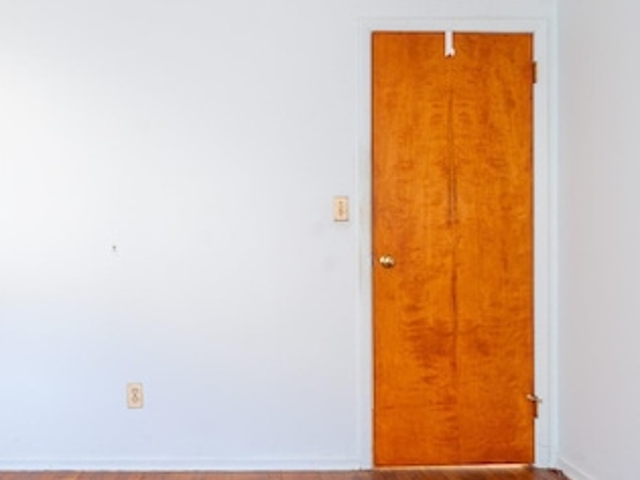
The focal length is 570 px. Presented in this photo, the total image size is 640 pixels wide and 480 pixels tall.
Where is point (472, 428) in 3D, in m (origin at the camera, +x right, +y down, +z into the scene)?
(0.71, 0.91, 2.81)

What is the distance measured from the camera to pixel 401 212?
9.19 ft

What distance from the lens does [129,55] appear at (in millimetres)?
2658

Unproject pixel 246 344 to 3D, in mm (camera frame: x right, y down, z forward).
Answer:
(-366, 508, 2689)

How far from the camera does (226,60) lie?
2721 mm

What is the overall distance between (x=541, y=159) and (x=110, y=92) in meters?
2.09

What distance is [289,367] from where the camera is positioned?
2711mm

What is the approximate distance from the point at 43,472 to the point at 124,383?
56 centimetres

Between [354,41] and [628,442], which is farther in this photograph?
[354,41]

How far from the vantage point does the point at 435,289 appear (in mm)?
2807

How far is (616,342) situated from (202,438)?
1.83 meters

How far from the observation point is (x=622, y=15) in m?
2.45

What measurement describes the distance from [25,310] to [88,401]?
1.74 feet

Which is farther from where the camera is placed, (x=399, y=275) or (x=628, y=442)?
(x=399, y=275)

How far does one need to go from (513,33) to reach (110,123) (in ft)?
6.48

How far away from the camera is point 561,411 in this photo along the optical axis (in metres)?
2.84

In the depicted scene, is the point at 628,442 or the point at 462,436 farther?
the point at 462,436

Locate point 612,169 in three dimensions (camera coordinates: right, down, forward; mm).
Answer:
(1163, -276, 2499)

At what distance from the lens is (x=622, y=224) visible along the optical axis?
2424mm

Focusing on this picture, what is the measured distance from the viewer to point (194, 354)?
2.65 meters

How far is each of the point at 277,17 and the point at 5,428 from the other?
7.73ft
